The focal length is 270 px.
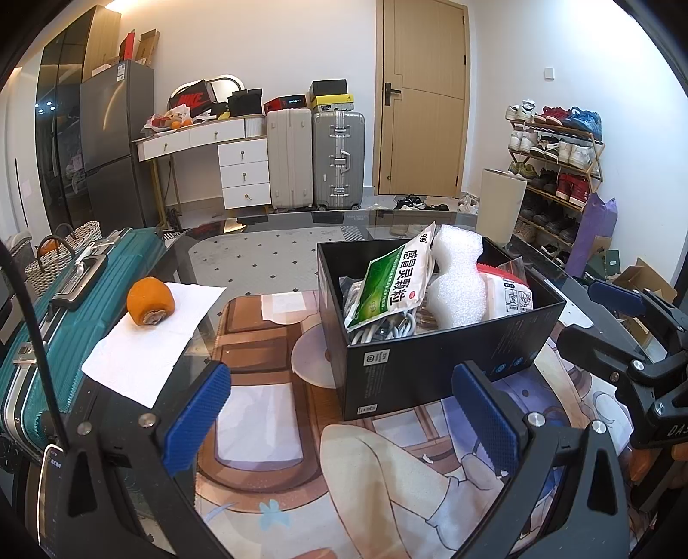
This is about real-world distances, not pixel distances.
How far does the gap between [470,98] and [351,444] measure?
109.97 inches

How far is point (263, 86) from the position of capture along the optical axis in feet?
5.210

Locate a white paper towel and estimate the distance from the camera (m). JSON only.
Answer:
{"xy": [146, 344], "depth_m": 0.204}

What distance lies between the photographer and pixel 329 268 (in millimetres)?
225

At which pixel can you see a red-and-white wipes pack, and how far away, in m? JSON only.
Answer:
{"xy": [508, 293], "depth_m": 0.168}

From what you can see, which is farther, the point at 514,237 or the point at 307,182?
the point at 307,182

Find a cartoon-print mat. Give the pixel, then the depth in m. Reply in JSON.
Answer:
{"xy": [344, 473], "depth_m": 0.128}

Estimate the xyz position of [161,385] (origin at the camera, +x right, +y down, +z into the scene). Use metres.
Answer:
(-0.150, 0.082, 0.170)

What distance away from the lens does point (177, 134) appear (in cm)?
130.5

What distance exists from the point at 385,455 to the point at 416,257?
129 mm

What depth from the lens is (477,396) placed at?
7.6cm

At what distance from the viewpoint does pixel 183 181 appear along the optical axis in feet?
6.108

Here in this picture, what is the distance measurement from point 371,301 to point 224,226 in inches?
16.58

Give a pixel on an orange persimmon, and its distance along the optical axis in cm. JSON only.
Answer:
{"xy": [151, 301], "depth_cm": 21.5}

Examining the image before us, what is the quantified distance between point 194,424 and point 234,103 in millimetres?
1924

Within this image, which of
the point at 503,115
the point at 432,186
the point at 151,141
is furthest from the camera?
the point at 432,186

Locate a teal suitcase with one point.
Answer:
(65, 310)

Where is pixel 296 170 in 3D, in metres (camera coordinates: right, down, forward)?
(-0.312, -0.773, 1.639)

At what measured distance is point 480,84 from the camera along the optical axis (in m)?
1.680

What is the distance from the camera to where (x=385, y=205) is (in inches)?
79.76

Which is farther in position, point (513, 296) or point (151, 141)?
point (151, 141)

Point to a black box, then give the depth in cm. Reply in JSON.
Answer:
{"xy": [430, 366], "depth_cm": 14.1}

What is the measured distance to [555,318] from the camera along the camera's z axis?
15.4 cm
